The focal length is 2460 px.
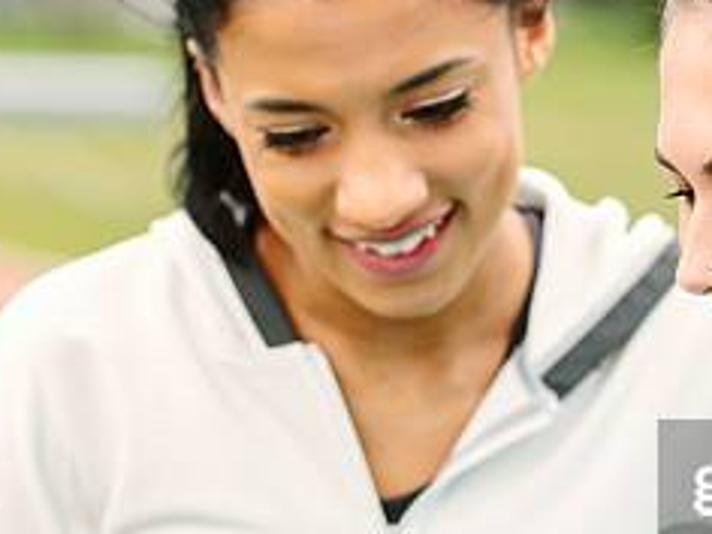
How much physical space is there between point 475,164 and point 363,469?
0.30 m

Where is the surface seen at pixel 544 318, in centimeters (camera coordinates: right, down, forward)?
(18, 5, 236)

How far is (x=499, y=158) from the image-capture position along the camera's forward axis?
227cm

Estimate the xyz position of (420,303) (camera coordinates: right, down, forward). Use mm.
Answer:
(61, 34, 2297)

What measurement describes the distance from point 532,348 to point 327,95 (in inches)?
13.0

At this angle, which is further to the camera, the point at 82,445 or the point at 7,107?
the point at 7,107

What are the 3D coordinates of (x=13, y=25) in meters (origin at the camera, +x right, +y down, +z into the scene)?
(-5.11, -3.61, 37.12)

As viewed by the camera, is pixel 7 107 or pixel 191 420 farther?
pixel 7 107

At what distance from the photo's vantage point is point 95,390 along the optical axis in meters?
2.28

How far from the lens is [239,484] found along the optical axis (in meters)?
2.28

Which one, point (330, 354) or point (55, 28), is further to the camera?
point (55, 28)

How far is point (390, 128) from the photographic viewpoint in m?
2.22

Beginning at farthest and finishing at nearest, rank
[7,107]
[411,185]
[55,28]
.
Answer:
[55,28] → [7,107] → [411,185]

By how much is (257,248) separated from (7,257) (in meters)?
13.9

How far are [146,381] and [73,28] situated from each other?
3491cm

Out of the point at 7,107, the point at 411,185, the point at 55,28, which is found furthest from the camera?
the point at 55,28

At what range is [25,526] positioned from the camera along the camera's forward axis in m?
2.26

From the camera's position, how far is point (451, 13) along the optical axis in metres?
2.24

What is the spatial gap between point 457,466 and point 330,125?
338 mm

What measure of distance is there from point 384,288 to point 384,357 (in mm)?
137

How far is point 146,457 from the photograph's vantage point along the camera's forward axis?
7.46 ft

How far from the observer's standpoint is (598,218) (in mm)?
2480

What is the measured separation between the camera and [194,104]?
242 centimetres
